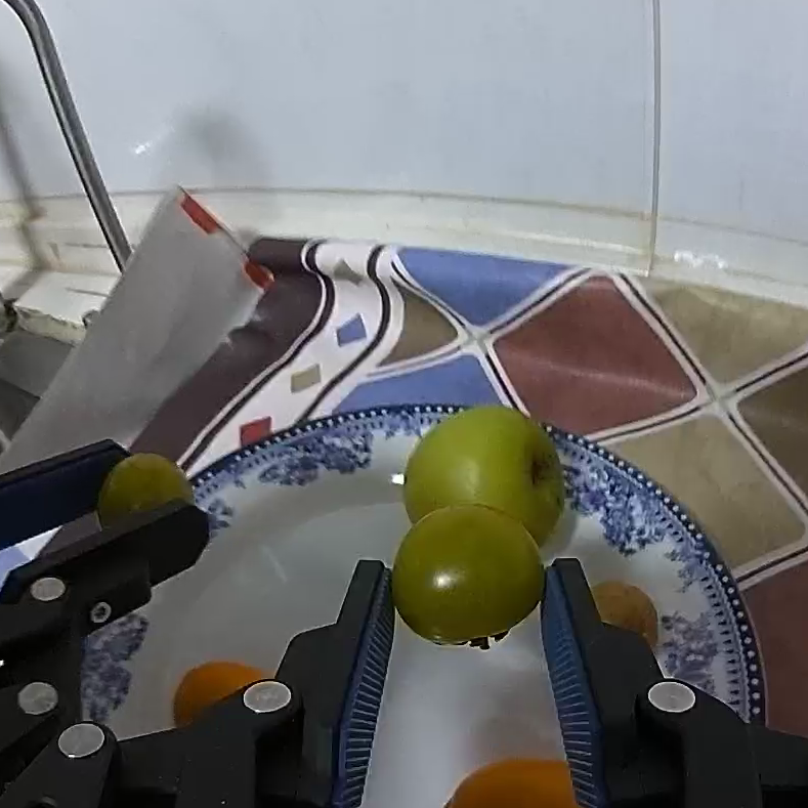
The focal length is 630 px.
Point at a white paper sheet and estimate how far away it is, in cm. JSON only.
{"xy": [152, 328], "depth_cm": 27.1}
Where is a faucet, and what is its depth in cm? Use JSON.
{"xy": [55, 76], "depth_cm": 19.4}
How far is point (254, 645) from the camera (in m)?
0.185
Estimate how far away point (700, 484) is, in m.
0.216
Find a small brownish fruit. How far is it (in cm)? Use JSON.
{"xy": [628, 607], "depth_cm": 16.0}
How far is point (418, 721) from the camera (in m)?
0.164
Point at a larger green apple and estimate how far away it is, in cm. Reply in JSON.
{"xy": [487, 467], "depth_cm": 17.6}
